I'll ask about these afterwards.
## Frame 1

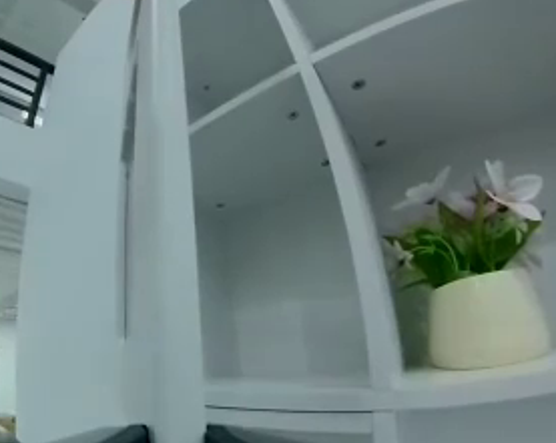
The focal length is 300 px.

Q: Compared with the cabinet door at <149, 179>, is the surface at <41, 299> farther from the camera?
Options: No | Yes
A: Yes
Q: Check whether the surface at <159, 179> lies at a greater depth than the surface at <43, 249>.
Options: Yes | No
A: No
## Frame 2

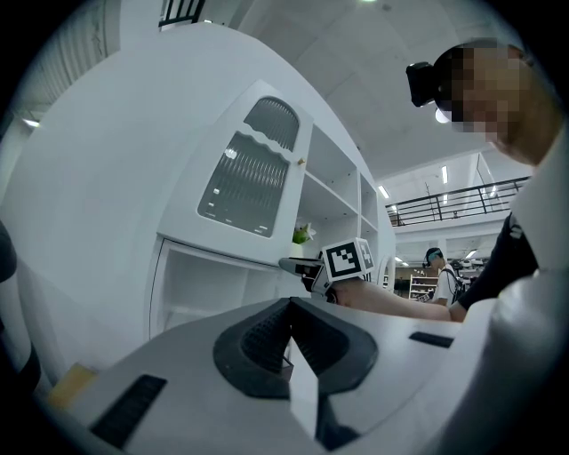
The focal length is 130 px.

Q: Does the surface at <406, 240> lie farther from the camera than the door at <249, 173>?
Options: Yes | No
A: Yes
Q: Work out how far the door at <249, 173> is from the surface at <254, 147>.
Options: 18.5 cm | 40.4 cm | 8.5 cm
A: 8.5 cm
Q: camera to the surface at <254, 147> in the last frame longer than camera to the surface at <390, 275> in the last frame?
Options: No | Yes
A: No
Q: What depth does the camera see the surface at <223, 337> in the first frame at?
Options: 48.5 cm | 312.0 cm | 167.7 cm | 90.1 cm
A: 48.5 cm
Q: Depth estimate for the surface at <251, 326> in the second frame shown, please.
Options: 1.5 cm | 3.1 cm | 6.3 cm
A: 6.3 cm
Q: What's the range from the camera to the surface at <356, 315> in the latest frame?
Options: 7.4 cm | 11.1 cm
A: 7.4 cm
